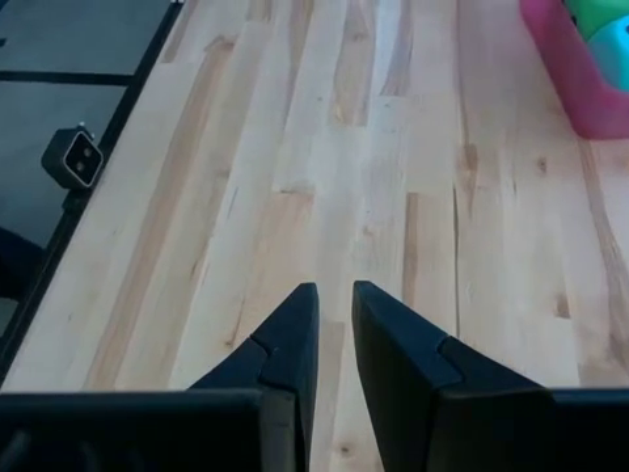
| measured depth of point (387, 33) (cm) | 53 |
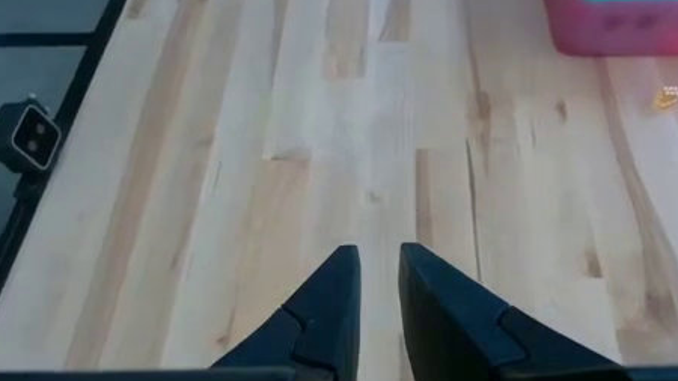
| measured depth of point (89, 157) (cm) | 44 |
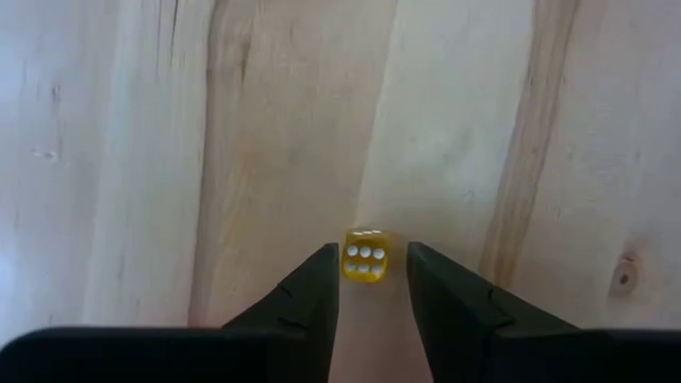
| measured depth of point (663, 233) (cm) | 11 |
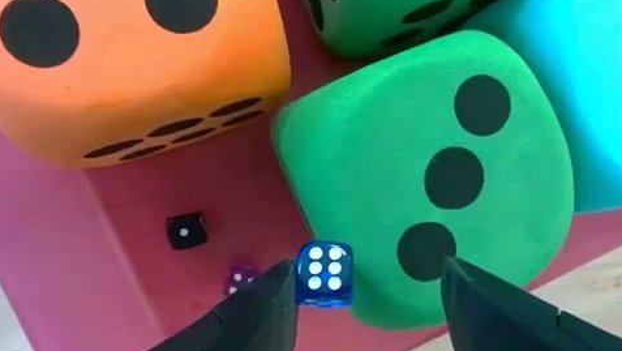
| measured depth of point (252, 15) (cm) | 11 |
